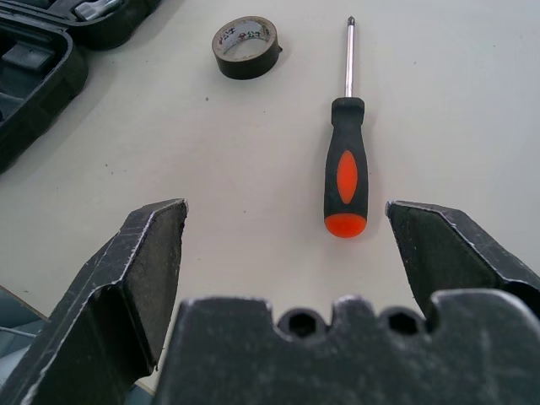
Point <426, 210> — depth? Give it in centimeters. Around 8 centimeters.
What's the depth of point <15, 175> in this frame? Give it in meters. Around 0.24 meters.
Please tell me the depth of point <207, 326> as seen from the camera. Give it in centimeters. Around 5 centimeters.
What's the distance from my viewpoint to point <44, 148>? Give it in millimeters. Around 250 millimeters.
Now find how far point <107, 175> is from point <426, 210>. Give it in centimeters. Around 21 centimeters.
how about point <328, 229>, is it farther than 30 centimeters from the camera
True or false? False.
